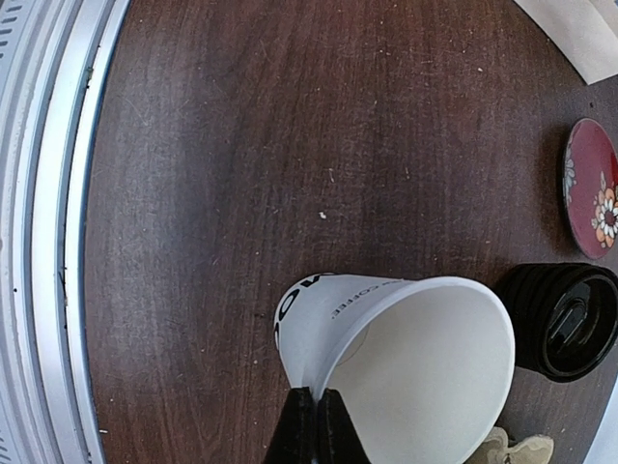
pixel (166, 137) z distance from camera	7.3 in
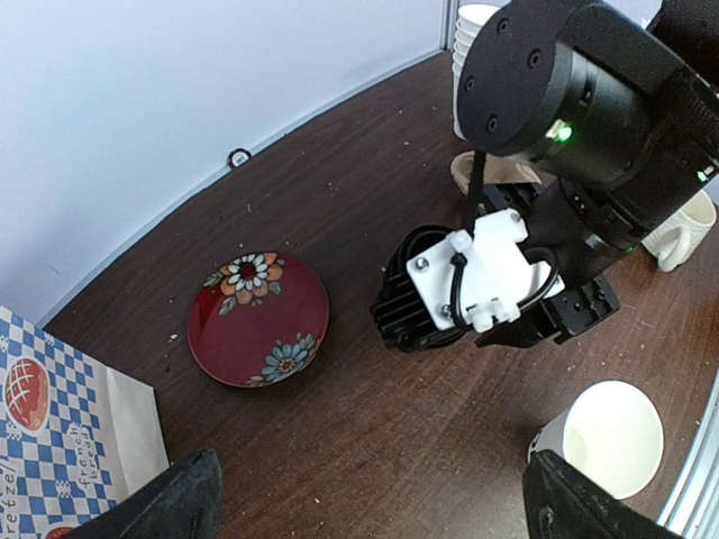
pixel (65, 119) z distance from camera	12.5 in
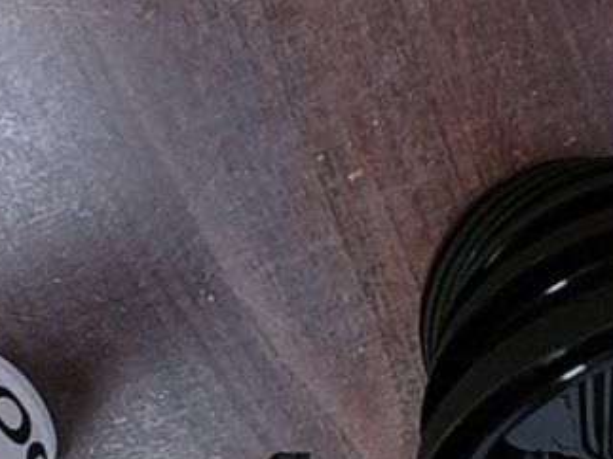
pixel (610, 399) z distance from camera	3.9 in
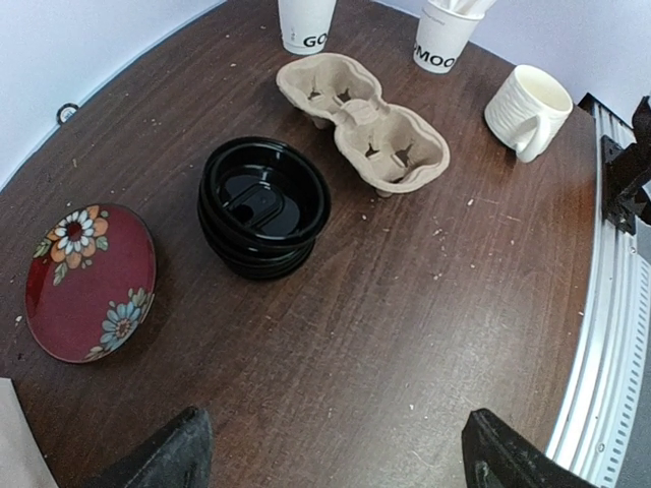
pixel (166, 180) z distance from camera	12.9 in
